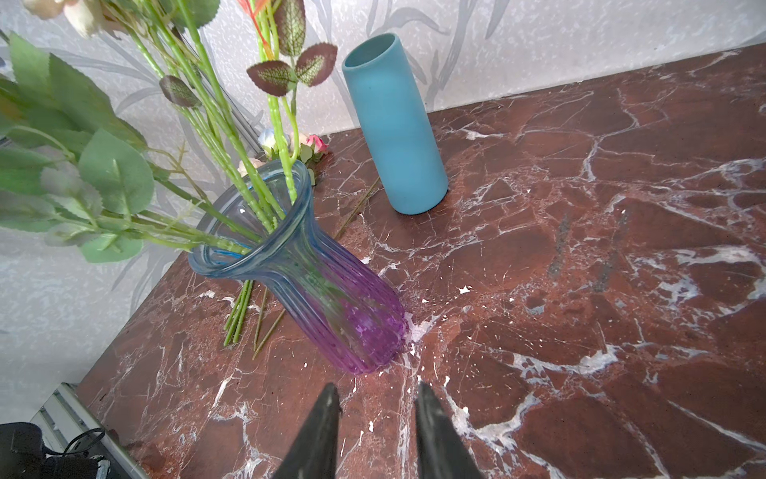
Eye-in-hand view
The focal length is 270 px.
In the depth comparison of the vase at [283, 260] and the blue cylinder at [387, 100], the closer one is the vase.
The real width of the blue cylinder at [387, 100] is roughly 0.082 m.
